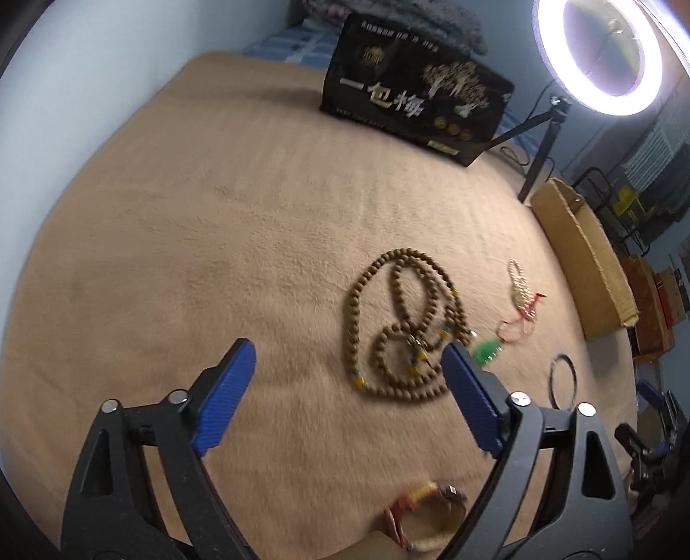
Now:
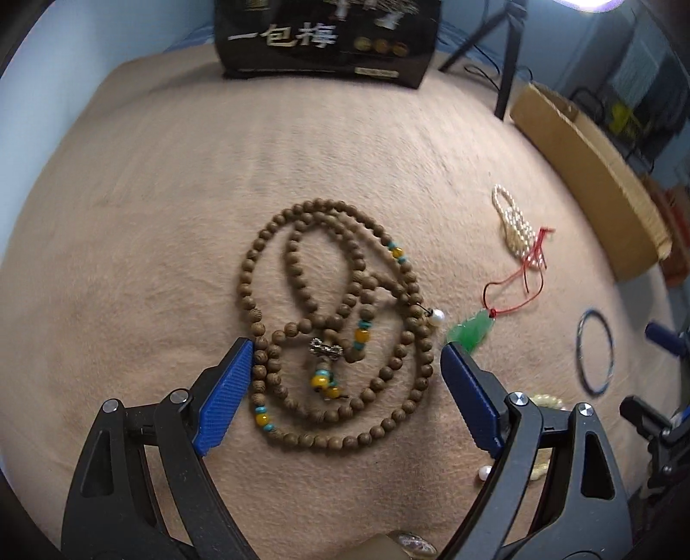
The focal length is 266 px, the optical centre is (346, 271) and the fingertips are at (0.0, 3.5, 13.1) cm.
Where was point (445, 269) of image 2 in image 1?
[478, 308]
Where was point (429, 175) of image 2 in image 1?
[472, 244]
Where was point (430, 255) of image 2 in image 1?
[470, 298]
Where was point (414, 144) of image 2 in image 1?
[464, 218]
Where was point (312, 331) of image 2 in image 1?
[408, 330]
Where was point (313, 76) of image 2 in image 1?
[395, 136]
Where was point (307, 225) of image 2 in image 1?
[404, 263]
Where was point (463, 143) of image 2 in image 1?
[495, 222]
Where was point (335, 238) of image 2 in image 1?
[419, 275]
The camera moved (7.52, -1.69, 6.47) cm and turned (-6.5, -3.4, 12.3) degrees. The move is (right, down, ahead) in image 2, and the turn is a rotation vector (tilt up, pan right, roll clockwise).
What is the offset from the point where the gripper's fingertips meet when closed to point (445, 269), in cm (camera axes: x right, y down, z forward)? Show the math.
Same point in image 1: (478, 308)
Lens distortion: too large to triangulate
Estimated depth ≈ 14.4 cm
Right of the camera ≈ 5.6 cm
Down from the camera ≈ -0.2 cm
From the fingertips = (right, down, depth) − fingertips = (5.6, -0.2, 14.4) − (0.0, 3.5, 13.1) = (5.6, -3.7, 1.3) cm
Between the fingers? no
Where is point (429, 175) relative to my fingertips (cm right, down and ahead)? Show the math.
Same point in image 1: (472, 244)
Lens distortion: too large to triangulate
Estimated depth ≈ 17.6 cm
Right of the camera ≈ 6.0 cm
Down from the camera ≈ -6.9 cm
From the fingertips = (right, down, depth) − fingertips = (6.0, -6.9, 17.6) − (0.0, 3.5, 13.1) = (6.0, -10.4, 4.5) cm
Between the fingers? no
